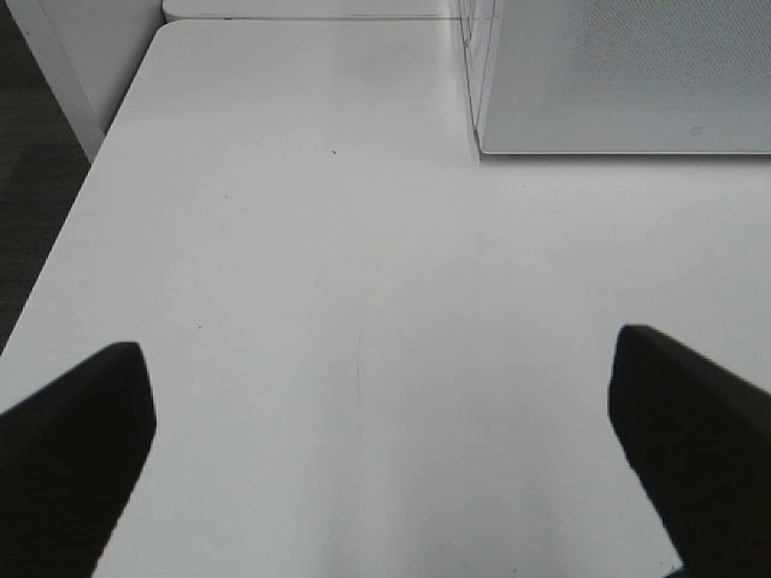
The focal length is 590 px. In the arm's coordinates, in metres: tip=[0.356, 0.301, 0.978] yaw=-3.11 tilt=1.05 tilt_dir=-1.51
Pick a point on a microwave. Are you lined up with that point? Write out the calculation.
Microwave: pixel (614, 72)
Where the gripper would land if lowered vertically: below the image
Offset right in the image ≈ 0.171 m
Offset up in the image ≈ 0.348 m
Image right, in the arm's axes = (cos(yaw), sin(yaw)) = (cos(-3.11), sin(-3.11)) = (-1.000, -0.032)
Image up, in the arm's axes = (-sin(yaw), cos(yaw)) = (0.032, -1.000)
Move = offset right × image right + offset up × image up = 0.171 × (-1.000, -0.032) + 0.348 × (0.032, -1.000) = (-0.160, -0.353) m
Target = tip + move = (0.356, 0.301) + (-0.160, -0.353) = (0.196, -0.052) m
Length of the move = √((-0.160)² + (-0.353)²) = 0.388 m
Lined up (within 0.02 m)? 0.388 ≥ 0.02, so no
